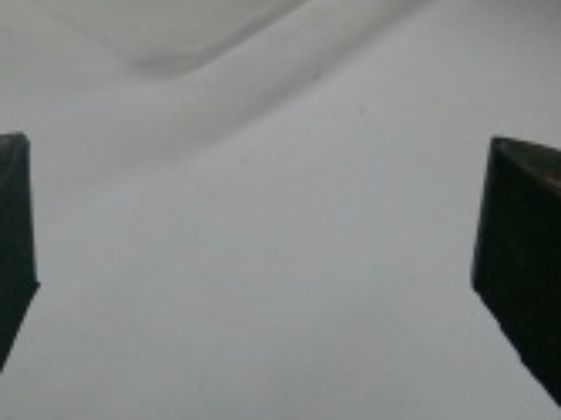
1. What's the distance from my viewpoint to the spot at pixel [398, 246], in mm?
About 215 millimeters from the camera.
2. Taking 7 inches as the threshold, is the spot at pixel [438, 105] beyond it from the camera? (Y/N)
Y.
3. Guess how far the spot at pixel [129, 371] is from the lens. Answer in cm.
The camera is 17.6 centimeters from the spot at pixel [129, 371].
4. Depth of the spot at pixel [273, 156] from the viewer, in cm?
23.3 centimeters or so.
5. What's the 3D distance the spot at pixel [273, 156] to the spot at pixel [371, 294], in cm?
About 5.6 centimeters, straight-line.
